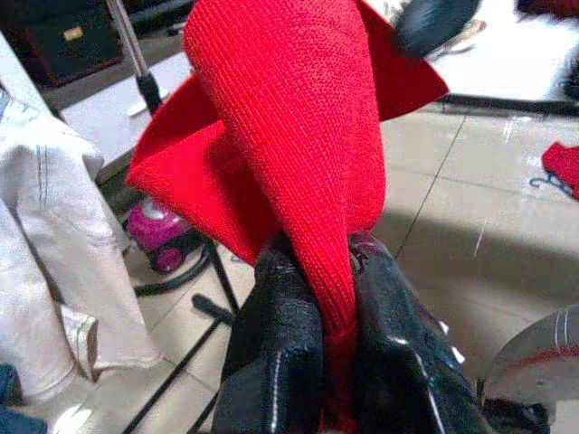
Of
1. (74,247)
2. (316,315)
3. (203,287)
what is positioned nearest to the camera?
(316,315)

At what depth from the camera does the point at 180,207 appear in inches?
4.56

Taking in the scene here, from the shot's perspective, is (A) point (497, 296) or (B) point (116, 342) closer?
(B) point (116, 342)

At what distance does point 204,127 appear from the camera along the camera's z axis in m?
0.126

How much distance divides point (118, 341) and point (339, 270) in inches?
20.99

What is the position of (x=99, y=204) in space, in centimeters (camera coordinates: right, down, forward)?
(-22.7, -1.4, 43.7)

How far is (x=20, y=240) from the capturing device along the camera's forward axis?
16.74 inches

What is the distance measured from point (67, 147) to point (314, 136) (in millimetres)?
421

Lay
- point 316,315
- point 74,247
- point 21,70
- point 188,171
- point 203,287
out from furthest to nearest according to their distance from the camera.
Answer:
point 203,287, point 21,70, point 74,247, point 188,171, point 316,315

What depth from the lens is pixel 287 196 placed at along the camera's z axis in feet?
0.217

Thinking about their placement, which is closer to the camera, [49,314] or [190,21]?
[190,21]

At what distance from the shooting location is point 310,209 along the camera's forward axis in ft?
0.213

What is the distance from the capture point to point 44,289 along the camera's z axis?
45.4cm

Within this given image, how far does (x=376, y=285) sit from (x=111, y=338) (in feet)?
1.766

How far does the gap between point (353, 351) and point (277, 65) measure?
0.176 ft

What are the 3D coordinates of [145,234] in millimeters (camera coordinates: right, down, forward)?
(-458, 57, 1155)

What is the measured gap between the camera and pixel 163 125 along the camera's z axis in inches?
4.90

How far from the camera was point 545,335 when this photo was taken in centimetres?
40.1

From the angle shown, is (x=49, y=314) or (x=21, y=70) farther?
(x=21, y=70)

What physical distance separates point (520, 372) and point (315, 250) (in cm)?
49.2

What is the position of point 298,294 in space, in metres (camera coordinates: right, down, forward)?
(0.001, 0.013, 0.062)

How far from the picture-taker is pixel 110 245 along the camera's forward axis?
0.452 metres

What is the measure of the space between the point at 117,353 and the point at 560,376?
0.547 meters
